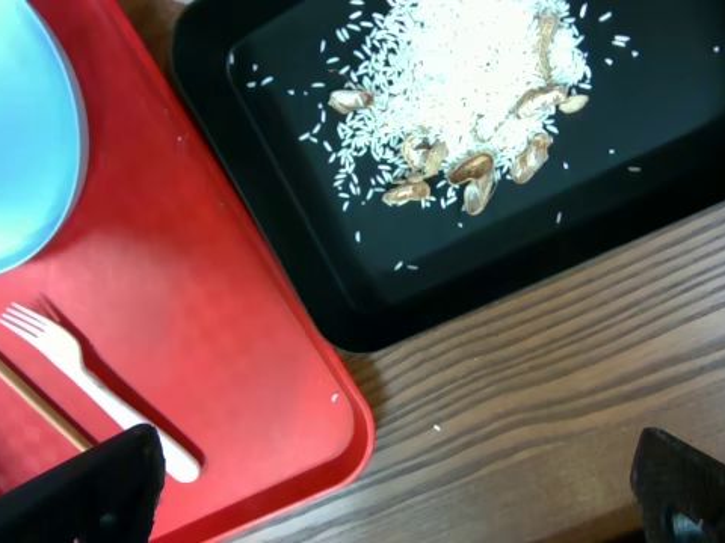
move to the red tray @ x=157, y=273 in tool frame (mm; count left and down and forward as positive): [148, 55, 198]
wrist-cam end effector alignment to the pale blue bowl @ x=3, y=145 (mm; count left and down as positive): [230, -20]
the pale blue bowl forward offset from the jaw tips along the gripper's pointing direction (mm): 213
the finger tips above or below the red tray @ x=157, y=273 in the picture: below
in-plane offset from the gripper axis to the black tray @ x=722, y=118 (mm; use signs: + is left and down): [-165, -39]
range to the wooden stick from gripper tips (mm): 349
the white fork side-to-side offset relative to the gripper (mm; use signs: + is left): 244
